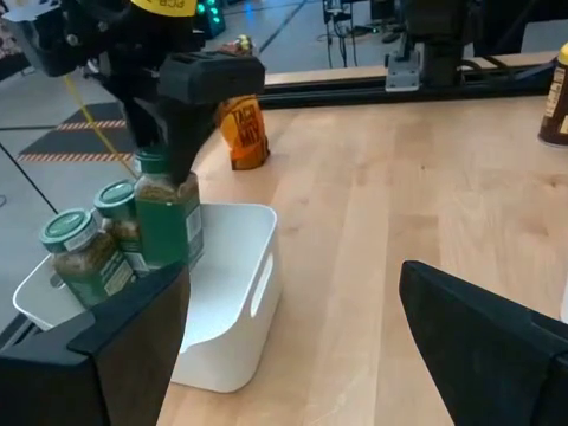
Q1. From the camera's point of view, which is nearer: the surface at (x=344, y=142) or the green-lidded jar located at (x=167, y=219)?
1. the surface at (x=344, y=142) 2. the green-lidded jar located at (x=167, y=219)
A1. 2.

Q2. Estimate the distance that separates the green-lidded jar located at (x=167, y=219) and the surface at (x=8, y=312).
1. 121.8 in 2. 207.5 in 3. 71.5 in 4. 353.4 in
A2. 3.

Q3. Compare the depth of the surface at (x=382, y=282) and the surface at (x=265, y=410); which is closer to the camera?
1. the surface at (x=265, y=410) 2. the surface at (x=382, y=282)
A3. 1.

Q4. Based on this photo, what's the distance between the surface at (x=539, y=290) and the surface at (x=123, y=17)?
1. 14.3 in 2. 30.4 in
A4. 1.

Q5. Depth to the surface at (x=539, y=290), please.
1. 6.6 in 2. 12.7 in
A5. 2.

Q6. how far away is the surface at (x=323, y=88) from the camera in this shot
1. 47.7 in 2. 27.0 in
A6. 2.

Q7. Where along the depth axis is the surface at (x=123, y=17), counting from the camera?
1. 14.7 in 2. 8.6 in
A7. 2.

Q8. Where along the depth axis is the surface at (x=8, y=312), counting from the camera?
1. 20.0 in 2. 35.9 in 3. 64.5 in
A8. 3.

